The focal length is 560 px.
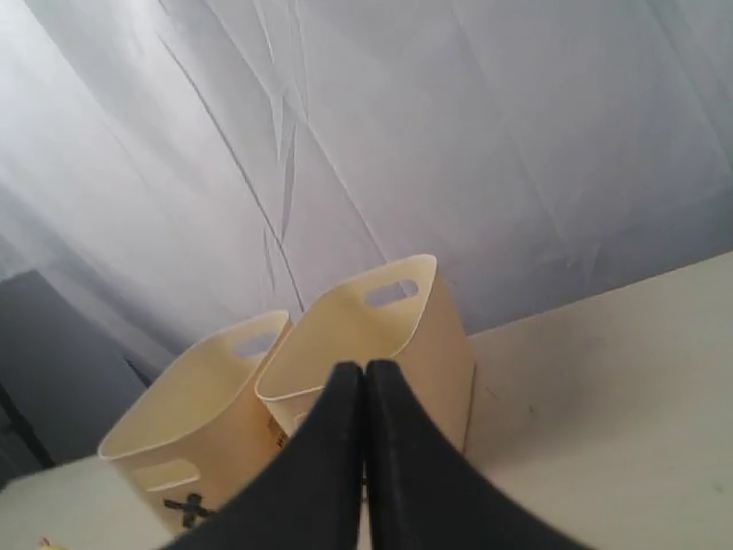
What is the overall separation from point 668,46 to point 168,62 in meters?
0.662

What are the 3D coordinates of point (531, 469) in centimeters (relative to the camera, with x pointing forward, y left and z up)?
(49.6, -14.6, -19.0)

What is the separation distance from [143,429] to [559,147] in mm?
629

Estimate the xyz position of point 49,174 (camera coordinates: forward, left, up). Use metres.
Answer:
(0.955, 0.528, 0.129)

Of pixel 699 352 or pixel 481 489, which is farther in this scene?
pixel 699 352

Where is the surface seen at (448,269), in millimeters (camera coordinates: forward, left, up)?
(865, -128, -28)

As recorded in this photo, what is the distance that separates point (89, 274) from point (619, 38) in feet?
3.069

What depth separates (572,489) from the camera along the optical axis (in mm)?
457

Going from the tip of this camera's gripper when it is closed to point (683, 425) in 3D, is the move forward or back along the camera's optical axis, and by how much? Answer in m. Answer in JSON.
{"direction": "forward", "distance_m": 0.343}

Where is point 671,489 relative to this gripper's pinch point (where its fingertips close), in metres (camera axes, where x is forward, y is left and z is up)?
(0.296, -0.225, -0.142)

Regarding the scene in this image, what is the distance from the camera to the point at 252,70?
0.796 metres

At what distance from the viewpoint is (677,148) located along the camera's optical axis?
2.375 feet

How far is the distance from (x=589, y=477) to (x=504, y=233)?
416 mm

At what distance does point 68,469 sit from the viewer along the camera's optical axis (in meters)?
0.990

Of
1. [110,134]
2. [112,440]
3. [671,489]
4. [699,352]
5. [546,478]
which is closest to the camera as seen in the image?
[671,489]

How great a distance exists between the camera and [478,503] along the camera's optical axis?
2.66 inches

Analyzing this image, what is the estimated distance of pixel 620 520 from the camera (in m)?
0.413

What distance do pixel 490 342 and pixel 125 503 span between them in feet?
1.784

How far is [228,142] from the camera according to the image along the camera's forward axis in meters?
0.848

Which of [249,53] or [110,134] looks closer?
[249,53]

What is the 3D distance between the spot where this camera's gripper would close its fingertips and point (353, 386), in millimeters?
20

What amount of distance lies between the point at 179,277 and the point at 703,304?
0.780m

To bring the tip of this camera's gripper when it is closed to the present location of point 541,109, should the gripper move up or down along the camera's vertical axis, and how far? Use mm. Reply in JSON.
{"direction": "up", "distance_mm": 217}

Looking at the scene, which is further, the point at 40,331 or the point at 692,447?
the point at 40,331

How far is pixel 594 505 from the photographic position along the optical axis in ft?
1.423

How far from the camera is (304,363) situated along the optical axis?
0.656 meters

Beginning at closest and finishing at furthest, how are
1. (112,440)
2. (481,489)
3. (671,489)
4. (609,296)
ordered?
(481,489)
(671,489)
(112,440)
(609,296)
